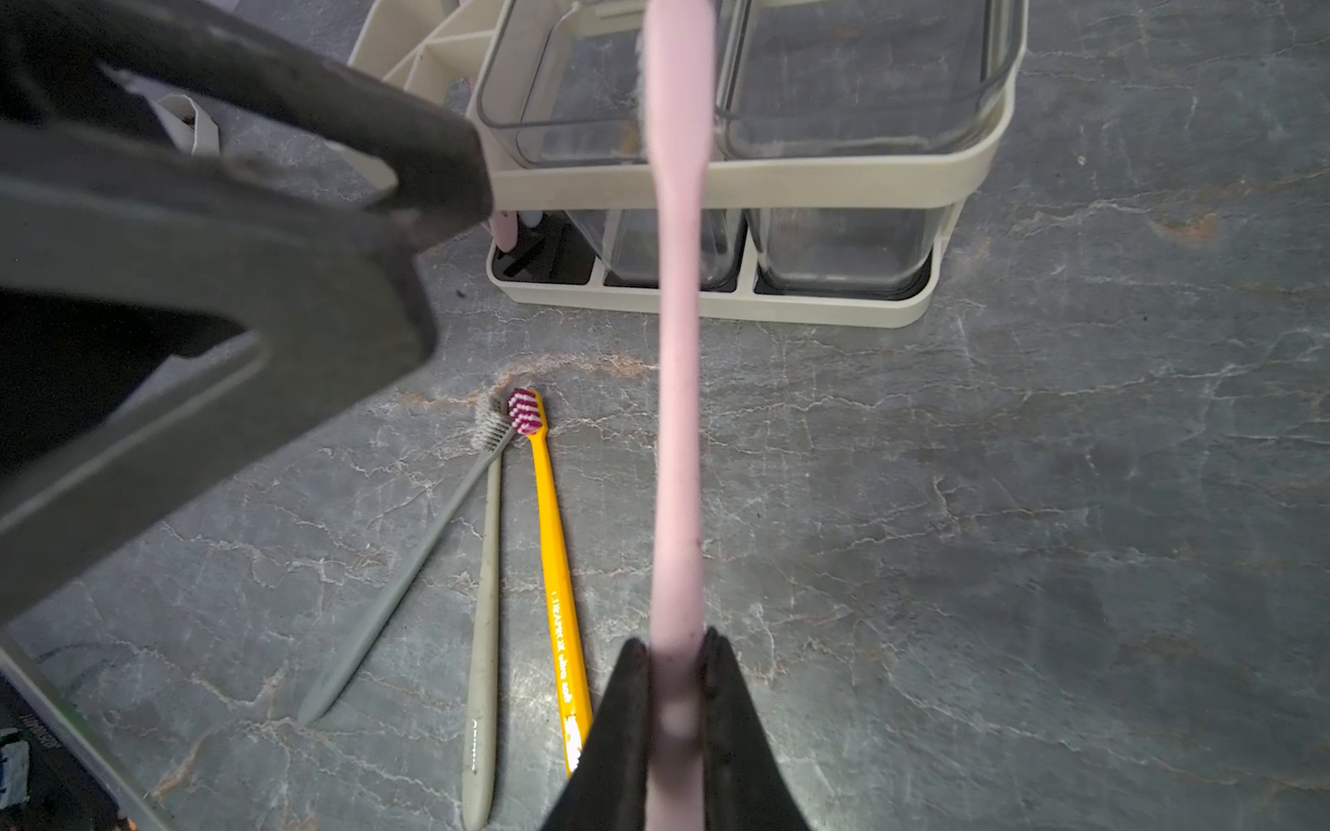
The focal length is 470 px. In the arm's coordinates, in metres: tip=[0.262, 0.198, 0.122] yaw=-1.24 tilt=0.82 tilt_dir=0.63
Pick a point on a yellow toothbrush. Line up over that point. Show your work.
Yellow toothbrush: at (524, 402)
Spot straight below the gripper: (671, 669)
Gap right in the image: about -0.107 m
Gap up in the image: about 0.091 m
Image right, in the arm's axes = (cos(yaw), sin(yaw)) = (cos(-1.24), sin(-1.24)) = (0.325, -0.946)
Image up, in the arm's axes = (-sin(yaw), cos(yaw)) = (0.946, 0.325)
Move = gap right * image right + gap up * image up = -0.107 * (0.325, -0.946) + 0.091 * (0.946, 0.325) = (0.051, 0.131) m
Target = tip + move = (0.262, 0.198) + (0.051, 0.131) = (0.313, 0.329) m
Distance to move = sqrt(0.051^2 + 0.131^2) = 0.141 m
Lined up already (within 0.02 m)? 0.141 >= 0.02, so no
